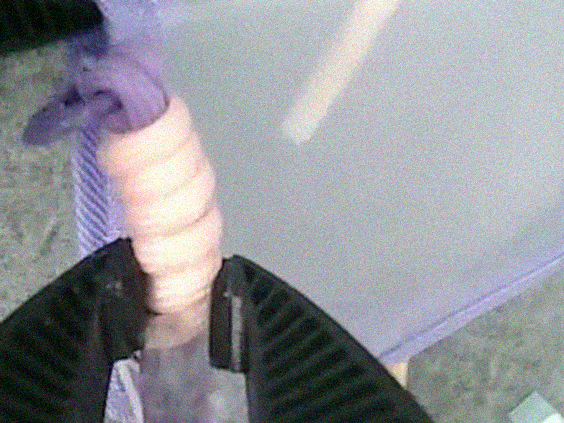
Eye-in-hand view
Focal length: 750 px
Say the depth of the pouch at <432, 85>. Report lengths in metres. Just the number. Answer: 0.228
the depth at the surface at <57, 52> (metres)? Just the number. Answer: 0.221
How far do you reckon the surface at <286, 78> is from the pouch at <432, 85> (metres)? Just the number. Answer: 0.054
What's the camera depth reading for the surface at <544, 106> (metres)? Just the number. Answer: 0.258
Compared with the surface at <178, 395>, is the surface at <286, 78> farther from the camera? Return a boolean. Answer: True
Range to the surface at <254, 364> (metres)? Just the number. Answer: 0.105
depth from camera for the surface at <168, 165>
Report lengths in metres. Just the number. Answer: 0.108
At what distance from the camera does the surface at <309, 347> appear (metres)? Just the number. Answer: 0.105
